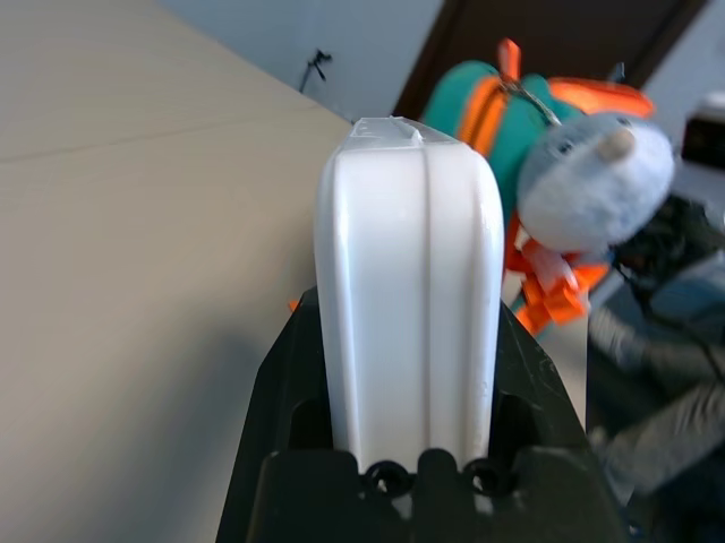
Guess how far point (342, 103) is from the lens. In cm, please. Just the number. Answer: 259.1
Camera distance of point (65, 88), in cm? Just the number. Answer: 47.8
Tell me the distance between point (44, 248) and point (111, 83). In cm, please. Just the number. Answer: 31.5
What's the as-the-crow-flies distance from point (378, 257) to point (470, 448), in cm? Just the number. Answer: 3.6
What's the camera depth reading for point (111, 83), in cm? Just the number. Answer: 53.1
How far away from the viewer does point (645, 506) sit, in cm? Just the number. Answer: 149.9
